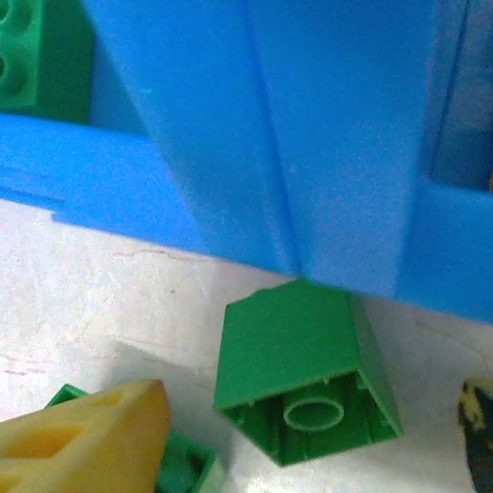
Q: How far is the green lego at (306, 375) from the tool's pointing line, up or down, in the wrist camera image (centimetres)?
A: 1.8 cm up.
Q: The green lego at (306, 375) is how far from the camera (centimetres)?
A: The green lego at (306, 375) sits about 7.6 cm away.
